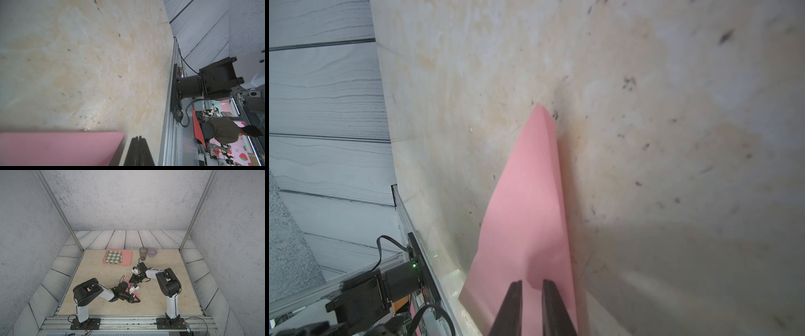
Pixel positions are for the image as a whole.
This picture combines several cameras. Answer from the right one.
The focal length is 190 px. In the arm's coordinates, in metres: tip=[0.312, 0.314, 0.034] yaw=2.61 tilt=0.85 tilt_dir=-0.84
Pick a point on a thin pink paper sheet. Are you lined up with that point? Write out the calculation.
Thin pink paper sheet: pixel (524, 202)
Spot straight below the gripper: (548, 275)
Gap right in the image ≈ -0.019 m
Gap up in the image ≈ 0.034 m
Image right, in the arm's axes = (cos(yaw), sin(yaw)) = (cos(2.61), sin(2.61)) = (-0.862, 0.507)
Image up, in the arm's axes = (-sin(yaw), cos(yaw)) = (-0.507, -0.862)
Move = gap right · image right + gap up · image up = -0.019 · (-0.862, 0.507) + 0.034 · (-0.507, -0.862) = (-0.001, -0.039) m
New position = tip + move = (0.312, 0.314) + (-0.001, -0.039) = (0.311, 0.275) m
Length of the move = √((-0.001)² + (-0.039)²) = 0.039 m
Lined up (within 0.02 m)? 0.039 ≥ 0.02, so no
